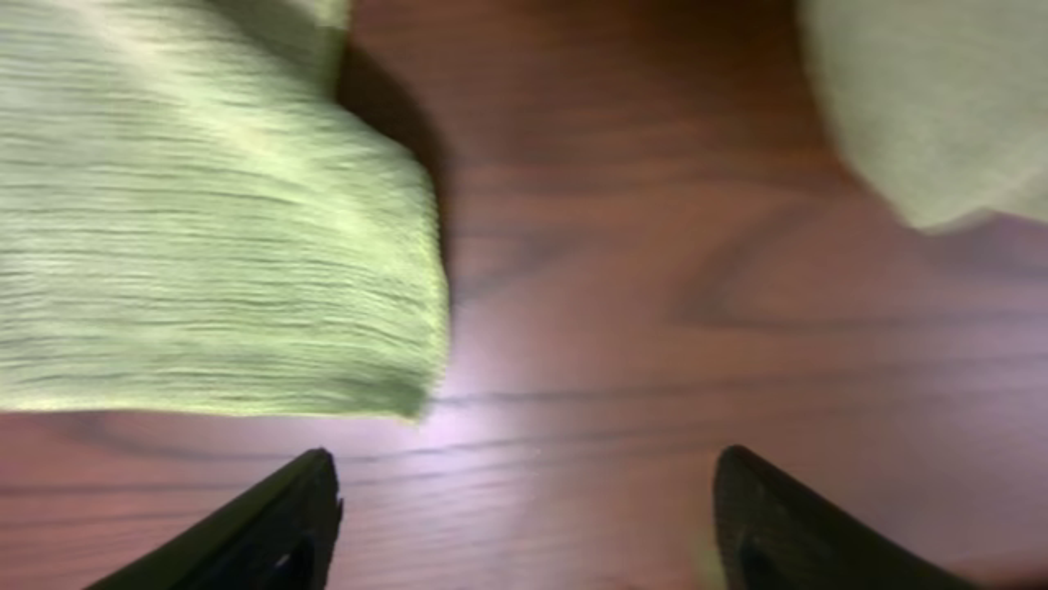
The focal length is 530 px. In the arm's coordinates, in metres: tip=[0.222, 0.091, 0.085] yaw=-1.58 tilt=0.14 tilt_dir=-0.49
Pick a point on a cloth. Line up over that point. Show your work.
Cloth: pixel (223, 279)
Where the gripper would land: (502, 306)
Offset right in the image ≈ -0.096 m
Offset up in the image ≈ 0.011 m
Image right, in the arm's axes = (cos(yaw), sin(yaw)) = (cos(-1.58), sin(-1.58)) = (-0.009, -1.000)
Image up, in the arm's axes = (-sin(yaw), cos(yaw)) = (1.000, -0.009)
Move = offset right × image right + offset up × image up = -0.096 × (-0.009, -1.000) + 0.011 × (1.000, -0.009) = (0.012, 0.096) m
New position = tip + move = (0.222, 0.091) + (0.012, 0.096) = (0.234, 0.187) m
Length of the move = √(0.012² + 0.096²) = 0.097 m
Lined up to begin with (within 0.02 m)? 0.097 ≥ 0.02, so no
